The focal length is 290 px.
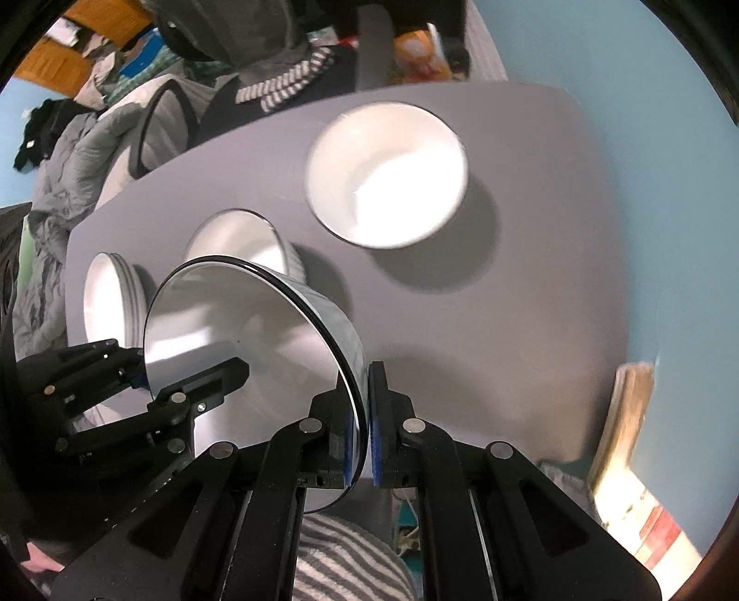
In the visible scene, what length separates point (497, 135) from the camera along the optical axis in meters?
0.200

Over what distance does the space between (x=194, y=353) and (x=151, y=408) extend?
0.045 m

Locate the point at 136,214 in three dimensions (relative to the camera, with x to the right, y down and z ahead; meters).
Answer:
(-0.316, -0.119, 0.302)

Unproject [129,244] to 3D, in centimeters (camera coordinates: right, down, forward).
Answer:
(-32.6, -7.7, 30.4)

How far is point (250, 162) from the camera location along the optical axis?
25.6cm

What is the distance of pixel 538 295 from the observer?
0.646 feet

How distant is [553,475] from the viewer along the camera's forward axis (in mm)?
178

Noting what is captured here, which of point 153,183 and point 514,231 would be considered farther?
point 153,183

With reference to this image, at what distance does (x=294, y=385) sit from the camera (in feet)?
0.465

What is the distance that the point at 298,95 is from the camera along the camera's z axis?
46.9cm

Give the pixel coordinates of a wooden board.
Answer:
(633, 416)

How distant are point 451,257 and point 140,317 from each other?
0.331 metres

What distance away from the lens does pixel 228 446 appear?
0.219 ft

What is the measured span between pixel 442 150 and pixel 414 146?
0.104ft

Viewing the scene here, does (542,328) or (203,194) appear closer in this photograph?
(542,328)

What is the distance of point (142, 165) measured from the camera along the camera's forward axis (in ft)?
1.359

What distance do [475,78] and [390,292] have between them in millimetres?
882

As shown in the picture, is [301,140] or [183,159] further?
[183,159]

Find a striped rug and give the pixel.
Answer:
(342, 555)
